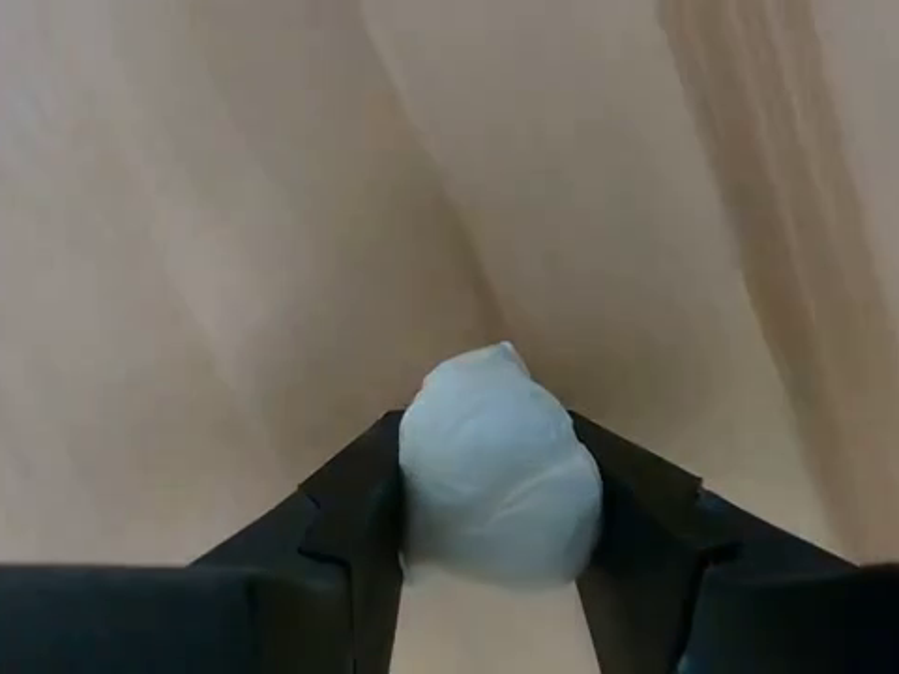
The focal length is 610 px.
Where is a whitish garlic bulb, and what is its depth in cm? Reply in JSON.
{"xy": [499, 491], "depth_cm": 7.9}
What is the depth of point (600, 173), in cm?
10.2
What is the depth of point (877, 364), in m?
0.11
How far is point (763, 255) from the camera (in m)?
0.11
